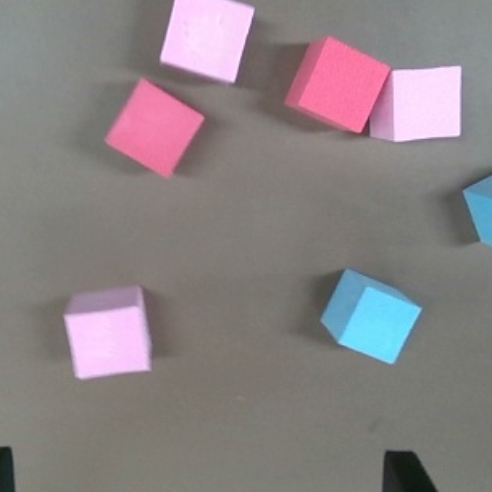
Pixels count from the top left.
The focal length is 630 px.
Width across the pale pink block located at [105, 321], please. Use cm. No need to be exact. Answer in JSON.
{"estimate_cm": 7}
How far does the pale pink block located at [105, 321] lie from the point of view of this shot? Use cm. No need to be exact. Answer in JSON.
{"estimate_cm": 54}
